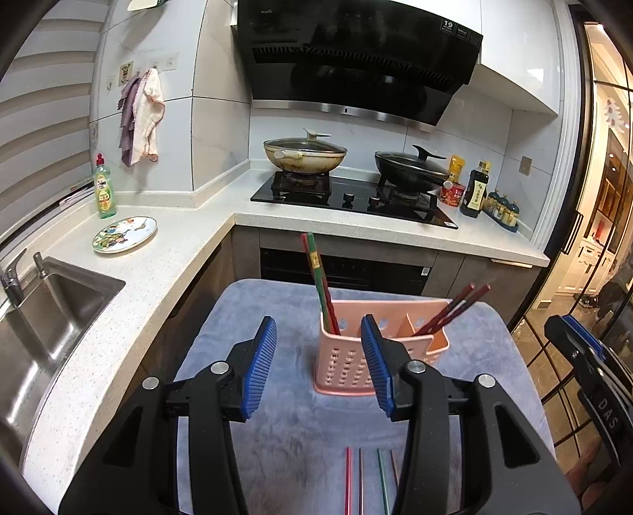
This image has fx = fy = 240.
I'm trying to figure out if point (x=250, y=387) or point (x=177, y=301) is closer to the camera. Which?
Point (x=250, y=387)

In this photo, does point (x=330, y=105) lie less than 400mm from the point the shot was taken from?
No

Tell me the distance between the camera and point (x=403, y=71). (Unit: mm) No need to be exact.
About 727mm

what depth is point (x=340, y=194) at
(Unit: mm) No need to be exact.
About 921mm

Depth of point (x=240, y=238) from the viewer? (Unit: mm) No need to be exact.
About 754mm

i need the depth for point (x=344, y=227)
(Unit: mm) No need to be exact.
About 709mm

